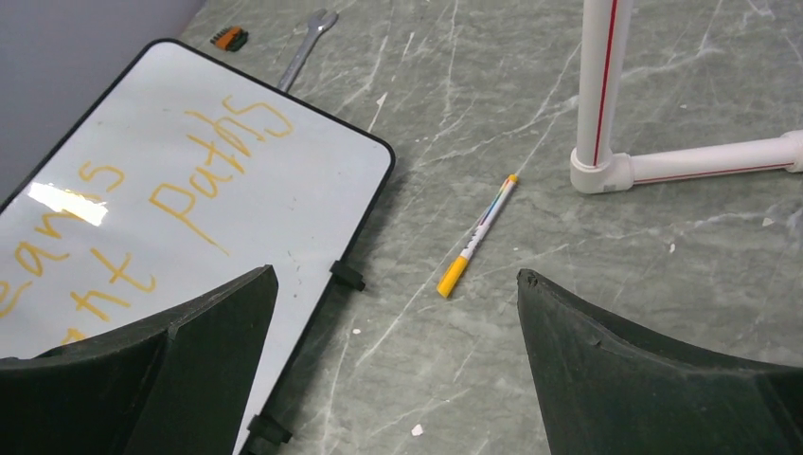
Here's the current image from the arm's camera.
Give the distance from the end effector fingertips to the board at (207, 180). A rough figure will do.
~33 centimeters
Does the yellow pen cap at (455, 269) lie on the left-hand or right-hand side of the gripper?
right
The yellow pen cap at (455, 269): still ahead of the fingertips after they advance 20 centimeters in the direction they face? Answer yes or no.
no
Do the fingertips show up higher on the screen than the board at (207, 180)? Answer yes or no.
no
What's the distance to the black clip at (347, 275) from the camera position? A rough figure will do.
~40 centimeters
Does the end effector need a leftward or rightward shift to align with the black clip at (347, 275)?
left
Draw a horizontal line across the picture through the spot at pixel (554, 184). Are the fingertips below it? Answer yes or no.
yes
